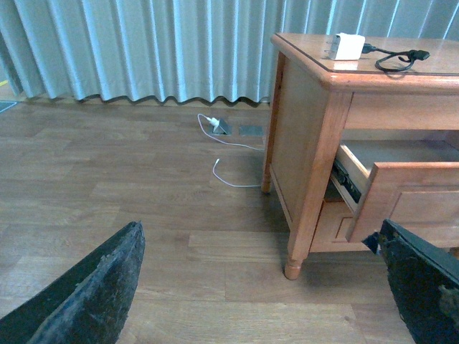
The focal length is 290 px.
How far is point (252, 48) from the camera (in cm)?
156.7
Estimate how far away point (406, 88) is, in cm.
41.6
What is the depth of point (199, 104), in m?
1.746
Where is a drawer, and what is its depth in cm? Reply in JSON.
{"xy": [405, 179], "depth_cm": 38.6}
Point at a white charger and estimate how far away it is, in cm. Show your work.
Location: (346, 46)
Edge pixels: (331, 46), (363, 46)
Size in the image = 363 − 331 = 32 px
True size ≈ 5.1 cm
Distance = focal length × true size ÷ size in the image = 290 × 5.1 ÷ 32 = 46.2 cm
